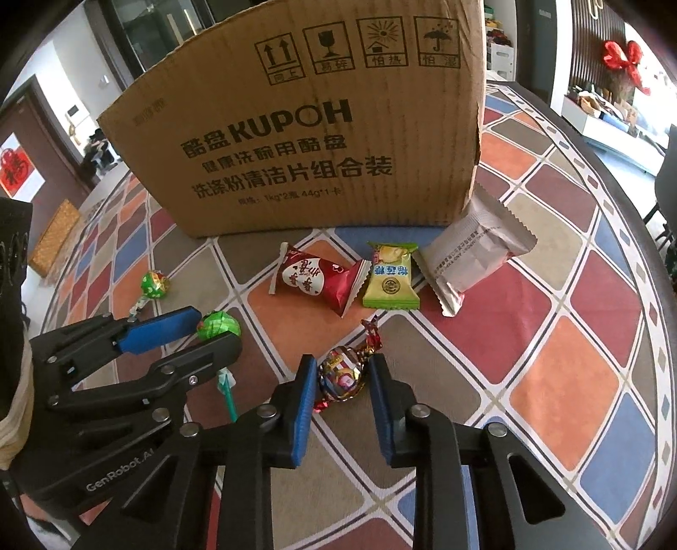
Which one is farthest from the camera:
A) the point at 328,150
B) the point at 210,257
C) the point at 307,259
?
the point at 210,257

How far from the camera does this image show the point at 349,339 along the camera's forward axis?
0.138 m

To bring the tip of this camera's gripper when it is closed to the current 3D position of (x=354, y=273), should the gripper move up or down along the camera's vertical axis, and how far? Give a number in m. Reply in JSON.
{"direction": "up", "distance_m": 0.046}

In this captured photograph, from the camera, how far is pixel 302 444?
0.069 meters

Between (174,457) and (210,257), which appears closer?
(174,457)

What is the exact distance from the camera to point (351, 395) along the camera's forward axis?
11.3 centimetres

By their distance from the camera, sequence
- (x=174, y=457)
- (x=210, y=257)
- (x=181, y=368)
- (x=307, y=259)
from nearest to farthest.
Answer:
(x=174, y=457) < (x=181, y=368) < (x=307, y=259) < (x=210, y=257)

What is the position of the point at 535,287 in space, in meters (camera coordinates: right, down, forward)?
(0.117, -0.002, 0.127)

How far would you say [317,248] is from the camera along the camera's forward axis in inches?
6.82

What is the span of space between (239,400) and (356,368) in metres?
0.074

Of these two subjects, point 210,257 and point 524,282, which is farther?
point 210,257

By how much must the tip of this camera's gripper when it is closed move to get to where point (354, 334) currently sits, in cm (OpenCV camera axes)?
(0.6, -1.4, 0.9)

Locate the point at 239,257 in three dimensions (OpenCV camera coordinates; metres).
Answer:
(-0.078, -0.026, 0.186)

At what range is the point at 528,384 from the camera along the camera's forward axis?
0.340 feet

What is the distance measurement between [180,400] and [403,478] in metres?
0.104

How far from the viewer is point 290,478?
10.6 cm

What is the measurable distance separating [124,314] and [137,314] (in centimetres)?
2.8

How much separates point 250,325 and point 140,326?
70mm

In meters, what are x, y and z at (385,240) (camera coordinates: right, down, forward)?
(0.028, -0.033, 0.165)

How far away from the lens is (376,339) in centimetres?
12.7

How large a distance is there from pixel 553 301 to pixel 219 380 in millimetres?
201

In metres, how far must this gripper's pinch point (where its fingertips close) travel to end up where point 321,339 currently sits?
0.020

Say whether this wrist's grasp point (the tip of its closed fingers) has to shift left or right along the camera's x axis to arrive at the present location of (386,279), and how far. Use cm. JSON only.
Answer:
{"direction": "right", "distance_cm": 2.2}

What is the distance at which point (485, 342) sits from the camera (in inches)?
4.74

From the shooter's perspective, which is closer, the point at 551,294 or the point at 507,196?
the point at 551,294

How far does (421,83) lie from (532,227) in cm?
13.1

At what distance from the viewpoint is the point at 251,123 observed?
10.5 centimetres
